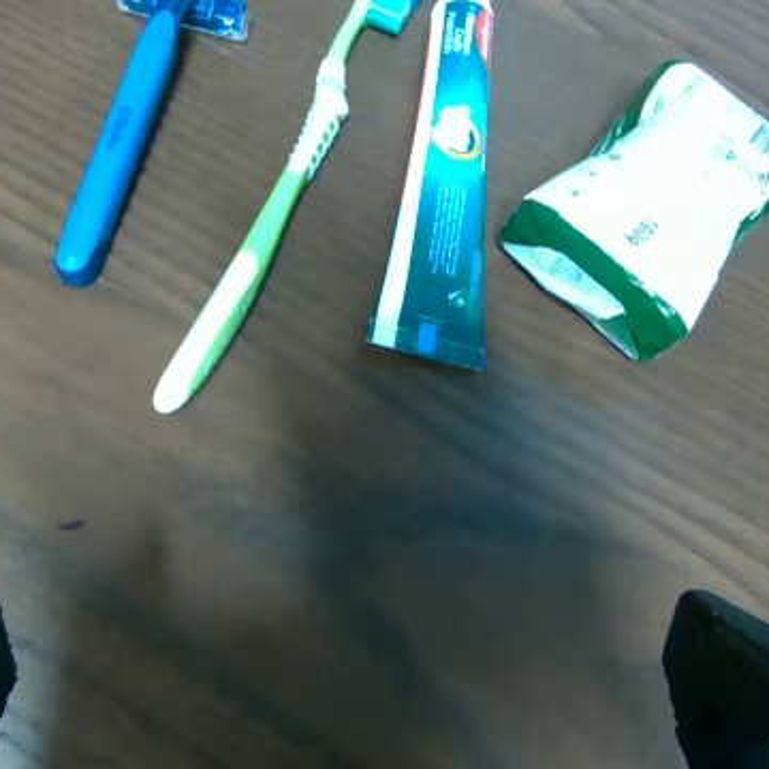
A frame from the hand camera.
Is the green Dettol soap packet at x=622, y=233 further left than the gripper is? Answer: No.
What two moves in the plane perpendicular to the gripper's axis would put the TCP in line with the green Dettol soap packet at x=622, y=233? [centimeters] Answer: Go 8 cm right and 3 cm up.
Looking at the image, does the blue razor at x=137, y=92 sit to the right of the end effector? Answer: No.
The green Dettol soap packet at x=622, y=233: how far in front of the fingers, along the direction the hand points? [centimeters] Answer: Around 11 cm forward.
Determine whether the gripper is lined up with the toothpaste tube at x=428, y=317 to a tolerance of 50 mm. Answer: Yes.
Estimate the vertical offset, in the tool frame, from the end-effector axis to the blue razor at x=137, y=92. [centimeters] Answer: Move 6 cm up.
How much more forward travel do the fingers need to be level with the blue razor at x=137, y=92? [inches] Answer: That'd be 6 in.
